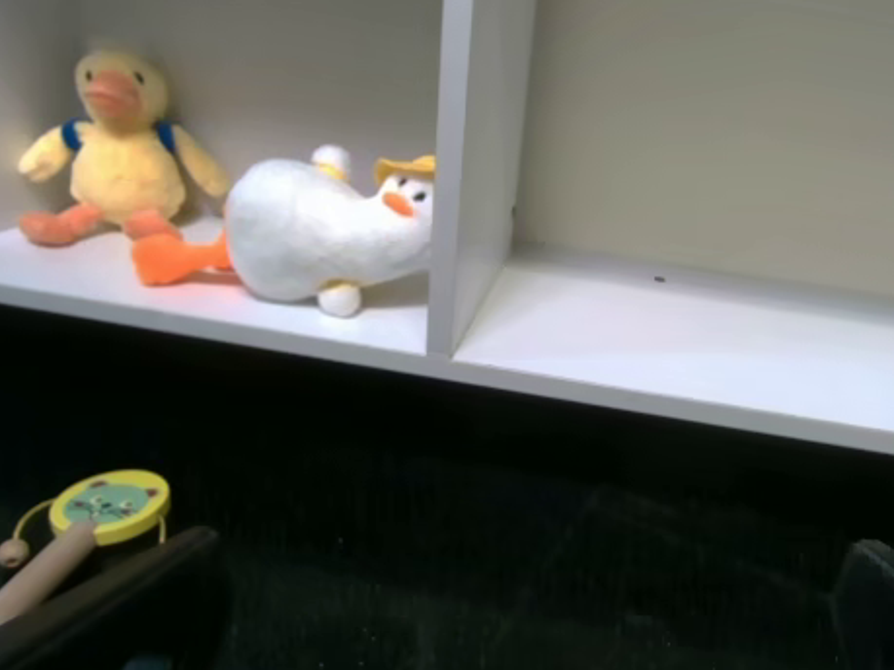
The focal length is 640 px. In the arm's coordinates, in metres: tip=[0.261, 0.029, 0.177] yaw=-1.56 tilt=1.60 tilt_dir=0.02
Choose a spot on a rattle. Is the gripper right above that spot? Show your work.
Rattle: pixel (82, 528)
Going straight down, the gripper lands: below the image
Gap right in the image ≈ -0.197 m
Gap up in the image ≈ 0.141 m
Image right, in the arm's axes = (cos(yaw), sin(yaw)) = (cos(-1.56), sin(-1.56)) = (0.011, -1.000)
Image up, in the arm's axes = (-sin(yaw), cos(yaw)) = (1.000, 0.011)
Move = gap right × image right + gap up × image up = -0.197 × (0.011, -1.000) + 0.141 × (1.000, 0.011) = (0.139, 0.199) m
New position = tip + move = (0.261, 0.029) + (0.139, 0.199) = (0.400, 0.228) m
Length of the move = √(0.139² + 0.199²) = 0.243 m
Lined up (within 0.02 m)? 0.243 ≥ 0.02, so no
